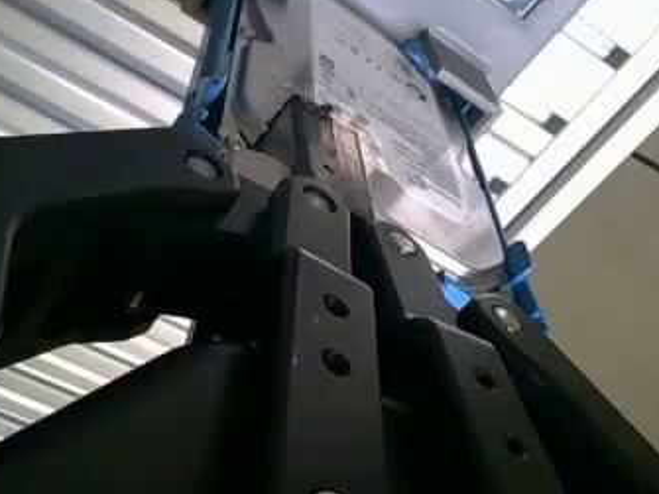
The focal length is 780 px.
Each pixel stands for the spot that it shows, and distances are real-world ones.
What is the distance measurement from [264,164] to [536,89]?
249 millimetres

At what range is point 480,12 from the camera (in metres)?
0.317

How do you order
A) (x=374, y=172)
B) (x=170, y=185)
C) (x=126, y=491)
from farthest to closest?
(x=374, y=172) → (x=170, y=185) → (x=126, y=491)

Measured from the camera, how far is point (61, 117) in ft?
1.123

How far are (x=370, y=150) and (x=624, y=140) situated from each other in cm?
19.3

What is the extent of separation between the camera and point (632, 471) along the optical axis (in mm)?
96

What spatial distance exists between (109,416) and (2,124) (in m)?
0.310

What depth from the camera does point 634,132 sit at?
1.199 feet

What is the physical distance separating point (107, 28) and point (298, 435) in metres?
0.286

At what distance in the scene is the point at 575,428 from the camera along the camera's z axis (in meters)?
0.103

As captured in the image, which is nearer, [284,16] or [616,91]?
[284,16]

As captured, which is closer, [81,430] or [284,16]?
[81,430]

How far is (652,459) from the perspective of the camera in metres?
0.100

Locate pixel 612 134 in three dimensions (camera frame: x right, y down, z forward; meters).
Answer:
(0.132, -0.053, 0.366)

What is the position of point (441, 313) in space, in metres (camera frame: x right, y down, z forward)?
(0.016, 0.009, 0.113)

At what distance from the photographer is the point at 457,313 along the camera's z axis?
0.386ft

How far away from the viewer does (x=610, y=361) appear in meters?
1.633

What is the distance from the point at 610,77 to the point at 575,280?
1203 millimetres

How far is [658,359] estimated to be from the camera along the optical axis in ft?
5.364

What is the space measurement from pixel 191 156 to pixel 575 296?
149.9 centimetres

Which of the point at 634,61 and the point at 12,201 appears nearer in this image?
the point at 12,201

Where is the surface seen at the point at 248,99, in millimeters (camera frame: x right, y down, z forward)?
(-21, -38, 195)

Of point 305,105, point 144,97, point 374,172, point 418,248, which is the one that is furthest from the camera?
point 144,97
